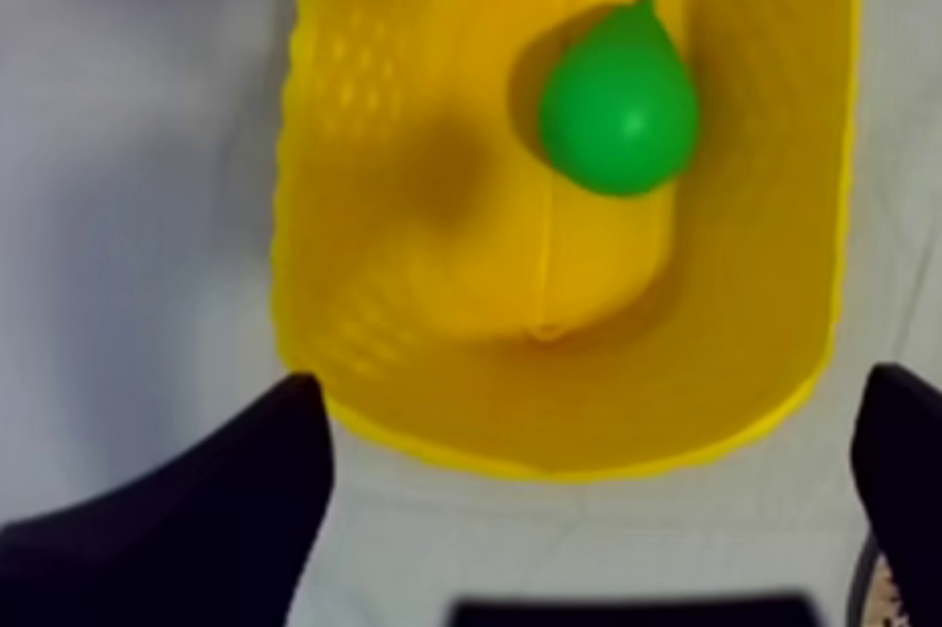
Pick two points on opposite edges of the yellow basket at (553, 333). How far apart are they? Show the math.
Physical size ≈ 19.1 cm
Edge pixels: (279, 155), (847, 183)
Size in the image = √((847 - 279)² + (183 - 155)²) = 569 px
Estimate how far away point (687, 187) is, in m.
0.362
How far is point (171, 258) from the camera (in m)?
0.356
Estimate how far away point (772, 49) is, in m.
0.302
